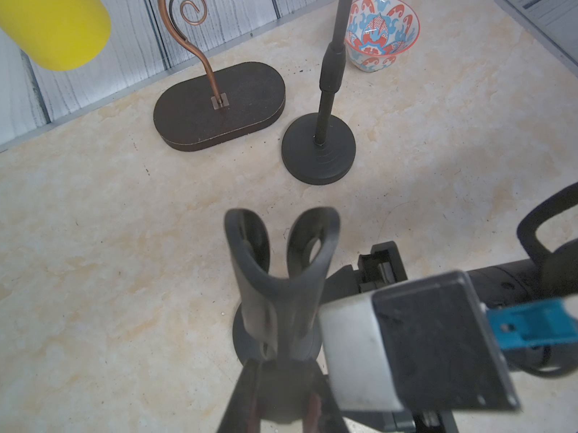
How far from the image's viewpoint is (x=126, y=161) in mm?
382

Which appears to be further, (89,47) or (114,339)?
(114,339)

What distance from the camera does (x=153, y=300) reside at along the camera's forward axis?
315 mm

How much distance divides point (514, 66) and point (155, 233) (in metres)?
0.64

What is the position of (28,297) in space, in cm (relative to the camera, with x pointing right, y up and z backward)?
(-36.6, -10.7, -31.2)

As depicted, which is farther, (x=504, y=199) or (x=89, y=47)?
(x=504, y=199)

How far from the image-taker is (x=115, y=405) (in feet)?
0.90

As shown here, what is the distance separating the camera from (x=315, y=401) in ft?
0.22

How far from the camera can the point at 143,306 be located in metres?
0.31

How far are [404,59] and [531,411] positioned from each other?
50.3cm

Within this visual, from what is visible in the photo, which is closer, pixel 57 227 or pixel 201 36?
pixel 57 227

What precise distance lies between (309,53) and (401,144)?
0.748 ft

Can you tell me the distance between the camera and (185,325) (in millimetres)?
306

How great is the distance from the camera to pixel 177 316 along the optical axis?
0.31 meters

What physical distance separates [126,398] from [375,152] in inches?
18.36

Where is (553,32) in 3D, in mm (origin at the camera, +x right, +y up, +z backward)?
(476, 312, -489)

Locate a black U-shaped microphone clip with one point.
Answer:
(281, 305)

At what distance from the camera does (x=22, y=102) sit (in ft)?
1.21
